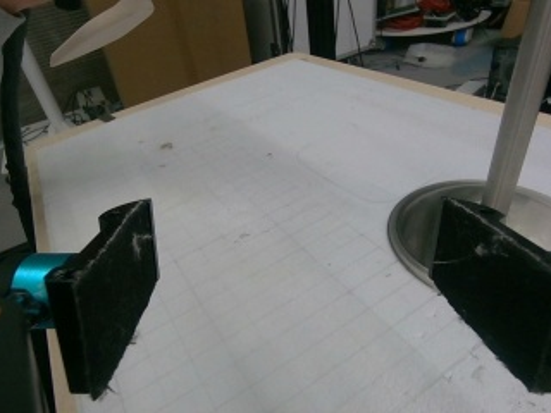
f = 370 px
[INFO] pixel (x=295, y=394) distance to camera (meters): 0.215
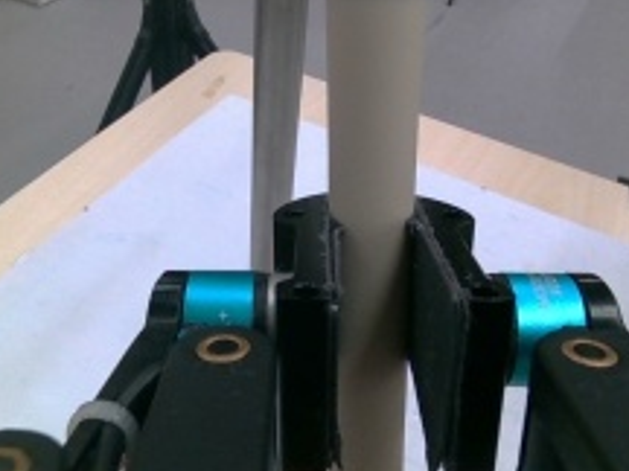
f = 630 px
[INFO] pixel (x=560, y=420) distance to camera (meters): 0.065
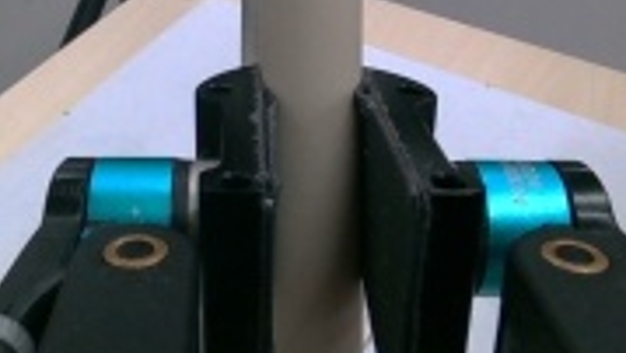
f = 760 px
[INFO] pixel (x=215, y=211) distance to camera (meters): 0.076
